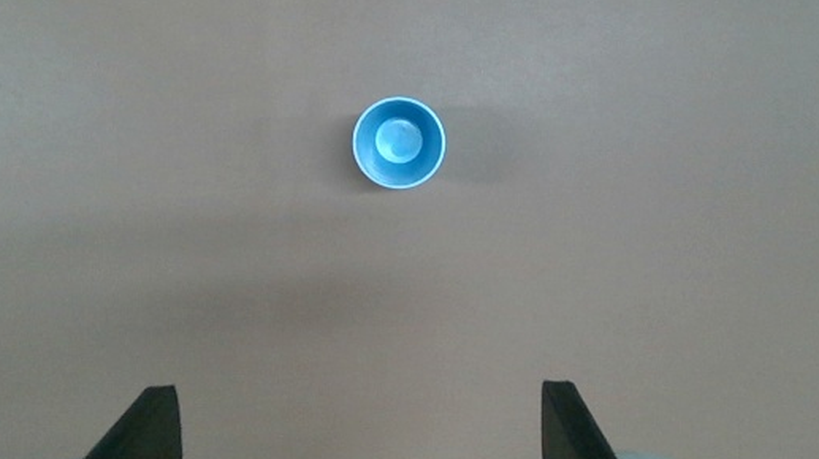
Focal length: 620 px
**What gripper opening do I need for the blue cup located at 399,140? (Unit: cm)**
Looks like 8.6 cm.

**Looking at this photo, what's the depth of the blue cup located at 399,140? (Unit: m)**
Maybe 0.617 m.

